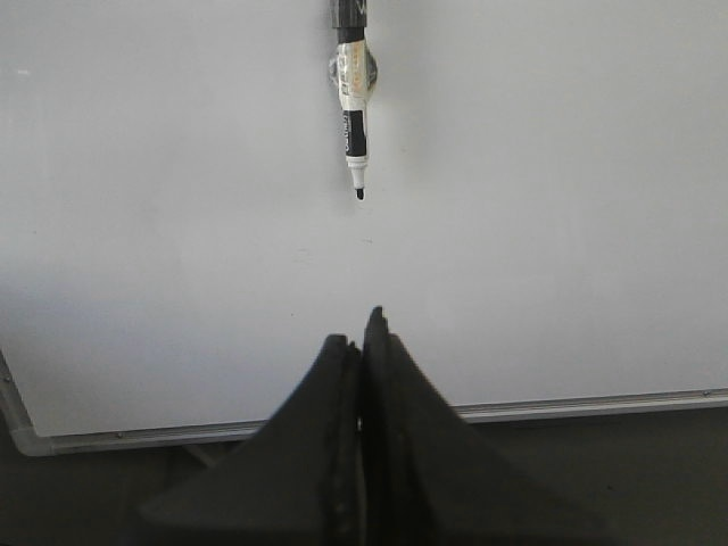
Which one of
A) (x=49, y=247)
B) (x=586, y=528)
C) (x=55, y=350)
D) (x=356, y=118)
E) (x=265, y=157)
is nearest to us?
(x=586, y=528)

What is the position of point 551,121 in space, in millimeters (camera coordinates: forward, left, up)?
(365, -121, 82)

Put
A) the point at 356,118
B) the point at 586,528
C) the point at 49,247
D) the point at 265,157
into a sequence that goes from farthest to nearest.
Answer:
1. the point at 49,247
2. the point at 265,157
3. the point at 356,118
4. the point at 586,528

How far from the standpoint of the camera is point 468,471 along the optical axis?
0.226ft

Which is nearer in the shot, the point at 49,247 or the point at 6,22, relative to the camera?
the point at 6,22

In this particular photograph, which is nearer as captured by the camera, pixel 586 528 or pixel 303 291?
pixel 586 528

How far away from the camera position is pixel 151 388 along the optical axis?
457mm

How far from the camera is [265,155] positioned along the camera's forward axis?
0.37m

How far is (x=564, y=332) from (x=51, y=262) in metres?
0.39

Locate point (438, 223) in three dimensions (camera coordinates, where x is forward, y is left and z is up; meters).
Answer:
(0.396, -0.052, 0.017)

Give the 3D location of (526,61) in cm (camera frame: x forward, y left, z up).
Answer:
(34.8, -10.0, 11.5)

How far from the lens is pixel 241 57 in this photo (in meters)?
0.35

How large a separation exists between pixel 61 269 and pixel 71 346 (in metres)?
0.07

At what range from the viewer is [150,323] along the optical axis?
1.408 feet

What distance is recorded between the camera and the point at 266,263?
0.41m

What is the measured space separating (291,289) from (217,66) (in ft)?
0.54

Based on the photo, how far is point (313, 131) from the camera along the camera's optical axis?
1.204 feet

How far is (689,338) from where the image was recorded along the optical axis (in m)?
0.44

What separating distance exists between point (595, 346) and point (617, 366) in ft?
0.09

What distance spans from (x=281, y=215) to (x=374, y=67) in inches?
4.72

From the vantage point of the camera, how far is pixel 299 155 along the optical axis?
374 mm

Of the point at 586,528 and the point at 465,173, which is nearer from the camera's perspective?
the point at 586,528

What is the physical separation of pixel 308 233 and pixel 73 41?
188 mm
